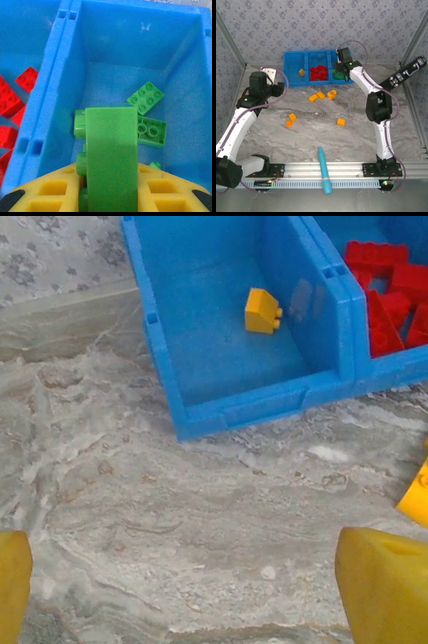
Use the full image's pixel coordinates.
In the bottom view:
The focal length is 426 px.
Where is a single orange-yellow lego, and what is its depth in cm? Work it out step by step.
Position in the image: (262, 310)
Edge pixels: (258, 331), (268, 291)
Span in the image = √((268 − 258)² + (331 − 291)²) = 41 px
Actual span ≈ 4.2 cm
Distance = focal length × actual span ÷ span in the image = 426 × 4.2 ÷ 41 = 43.6 cm
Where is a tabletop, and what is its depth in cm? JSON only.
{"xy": [94, 490], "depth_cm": 38.3}
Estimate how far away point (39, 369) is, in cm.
46.8
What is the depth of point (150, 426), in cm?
41.0
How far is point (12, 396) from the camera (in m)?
0.454
